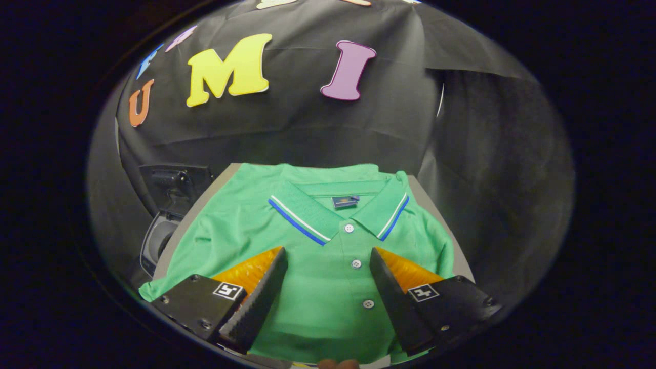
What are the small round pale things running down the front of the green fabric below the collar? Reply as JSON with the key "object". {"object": "buttons"}
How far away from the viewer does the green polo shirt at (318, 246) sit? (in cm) 15.0 cm
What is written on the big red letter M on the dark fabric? The big letter M is yellow, not red, and no writing can be seen on it.
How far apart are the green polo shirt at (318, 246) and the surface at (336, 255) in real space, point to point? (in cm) 2.1 cm
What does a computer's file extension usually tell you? It usually tells you what type of file it is, such as a text document or an image.
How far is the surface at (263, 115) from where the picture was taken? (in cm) 48.8 cm
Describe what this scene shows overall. A green garment with a collar is laid out on a grey surface, with two black and orange gripper fingers reaching over it. Behind it hangs dark fabric decorated with large colourful letters. The view is round, with black around the edges.
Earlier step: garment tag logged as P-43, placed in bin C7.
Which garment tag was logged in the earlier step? P-43
